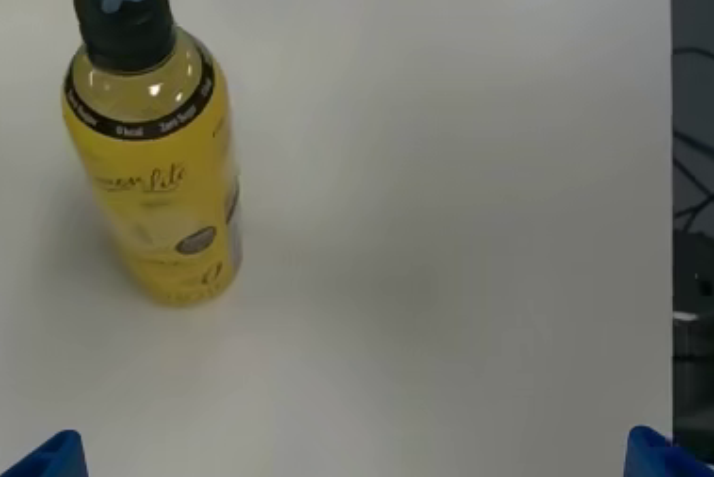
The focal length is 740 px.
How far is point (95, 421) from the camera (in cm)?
37.7
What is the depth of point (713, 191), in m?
1.437
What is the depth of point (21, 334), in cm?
39.3
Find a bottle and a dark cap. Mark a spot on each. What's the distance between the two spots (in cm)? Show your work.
Bottle: at (147, 115), depth ≈ 26.4 cm
Dark cap: at (123, 16), depth ≈ 23.5 cm
Gap in the image plane ≈ 2.7 cm
Depth gap = 26.4 - 23.5 = 2.9 cm
Straight-line distance = sqrt(gap in the image plane^2 + depth gap^2) = sqrt(2.7^2 + 2.9^2) = 4.0 cm
